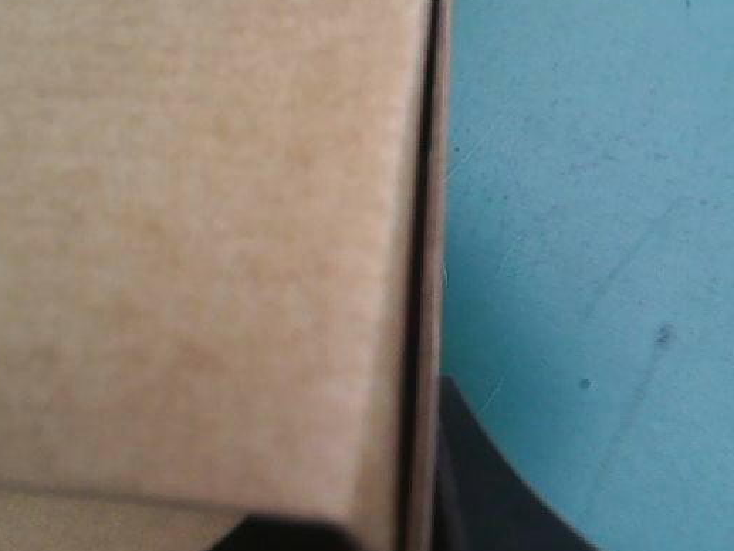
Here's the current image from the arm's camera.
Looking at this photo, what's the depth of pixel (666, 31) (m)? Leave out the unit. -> 0.300
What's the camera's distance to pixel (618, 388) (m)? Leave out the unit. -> 0.293
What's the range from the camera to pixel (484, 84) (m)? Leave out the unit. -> 0.314
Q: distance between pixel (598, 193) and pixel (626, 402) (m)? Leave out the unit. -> 0.089
